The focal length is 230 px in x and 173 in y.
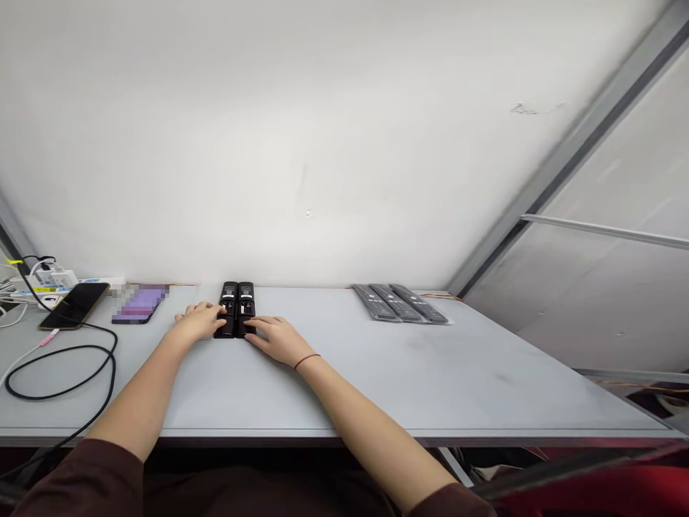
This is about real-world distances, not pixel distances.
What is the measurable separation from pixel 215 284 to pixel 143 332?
23.0cm

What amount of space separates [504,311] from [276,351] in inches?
27.67

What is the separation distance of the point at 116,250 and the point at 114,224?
9.3 centimetres

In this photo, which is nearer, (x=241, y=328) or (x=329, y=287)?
(x=241, y=328)

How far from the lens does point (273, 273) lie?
59.2cm

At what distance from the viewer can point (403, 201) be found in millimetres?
577

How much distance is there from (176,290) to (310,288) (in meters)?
0.37

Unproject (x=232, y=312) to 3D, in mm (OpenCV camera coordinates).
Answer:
(-231, 158, 449)

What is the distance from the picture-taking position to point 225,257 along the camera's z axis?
51.3 cm

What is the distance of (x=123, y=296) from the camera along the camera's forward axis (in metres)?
0.39

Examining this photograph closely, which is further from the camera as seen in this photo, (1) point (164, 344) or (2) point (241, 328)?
(2) point (241, 328)

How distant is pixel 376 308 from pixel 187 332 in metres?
0.43

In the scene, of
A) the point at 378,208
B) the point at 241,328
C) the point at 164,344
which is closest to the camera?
the point at 164,344

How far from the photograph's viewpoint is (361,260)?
66.0 cm

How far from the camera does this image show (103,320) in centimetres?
31.8

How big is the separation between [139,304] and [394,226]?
633 millimetres

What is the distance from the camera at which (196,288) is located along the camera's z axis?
50.2 centimetres

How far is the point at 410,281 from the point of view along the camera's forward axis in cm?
78.2

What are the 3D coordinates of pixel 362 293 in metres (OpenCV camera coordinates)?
(0.040, 0.118, 0.657)

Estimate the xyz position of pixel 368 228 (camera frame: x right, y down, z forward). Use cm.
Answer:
(4.7, -9.2, 59.8)

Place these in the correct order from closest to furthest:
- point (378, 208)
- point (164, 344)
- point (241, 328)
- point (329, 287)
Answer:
point (164, 344), point (241, 328), point (378, 208), point (329, 287)

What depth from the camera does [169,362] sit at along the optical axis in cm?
24.3
